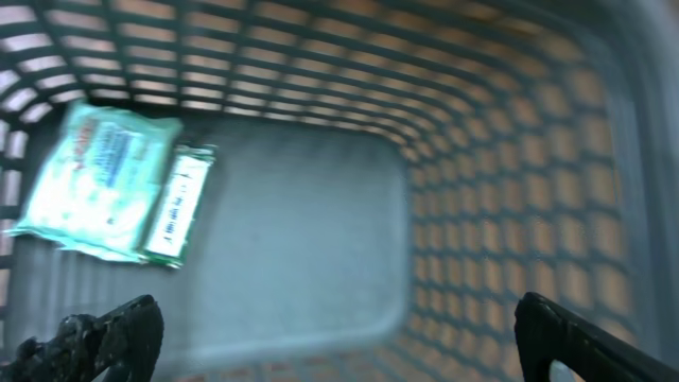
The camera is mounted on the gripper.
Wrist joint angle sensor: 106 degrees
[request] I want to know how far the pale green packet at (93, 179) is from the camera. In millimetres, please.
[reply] 265 mm
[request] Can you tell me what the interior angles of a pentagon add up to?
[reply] The interior angles of a pentagon add up to 540 degrees.
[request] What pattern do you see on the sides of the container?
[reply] A grid of small openings
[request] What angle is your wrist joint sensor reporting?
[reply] 106 degrees
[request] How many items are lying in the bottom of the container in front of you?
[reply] Two items
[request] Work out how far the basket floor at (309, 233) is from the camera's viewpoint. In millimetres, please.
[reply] 357 mm
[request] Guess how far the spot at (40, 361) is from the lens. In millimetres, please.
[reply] 62 mm
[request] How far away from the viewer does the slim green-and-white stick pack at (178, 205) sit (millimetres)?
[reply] 284 mm
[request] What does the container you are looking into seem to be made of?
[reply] It seems to be made of dark plastic.
